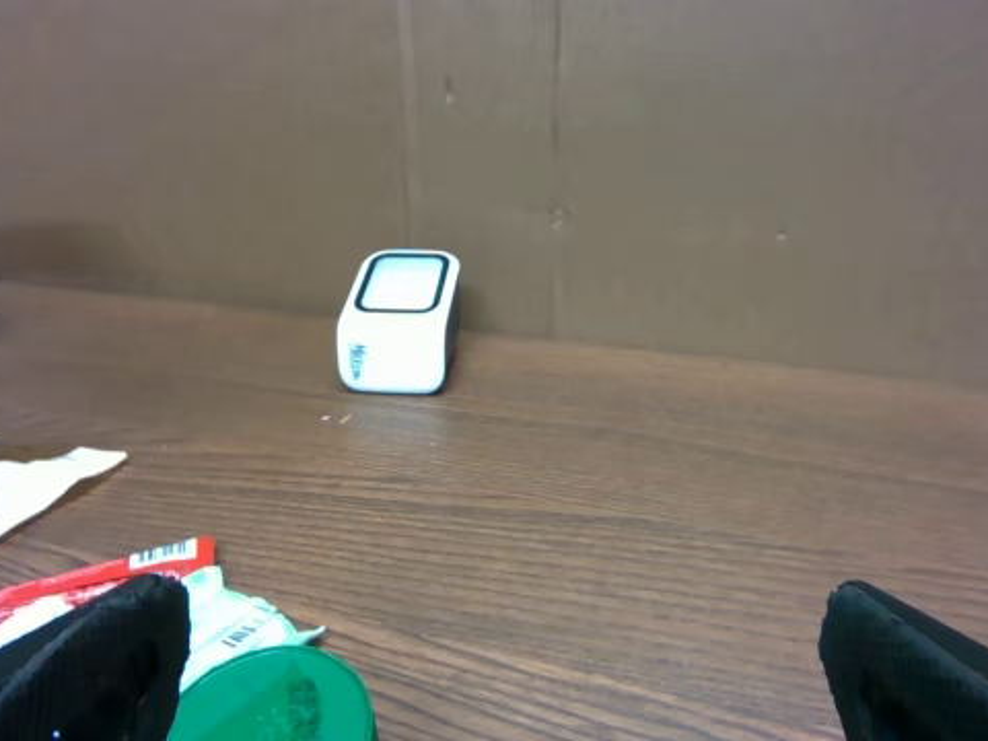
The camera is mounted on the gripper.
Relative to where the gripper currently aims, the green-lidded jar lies 0.069 m to the left and 0.101 m down.
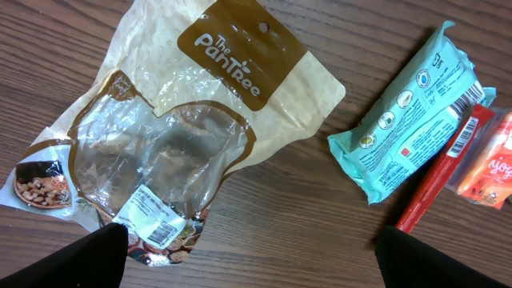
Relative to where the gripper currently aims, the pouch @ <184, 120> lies 0.050 m to the left and 0.009 m up.
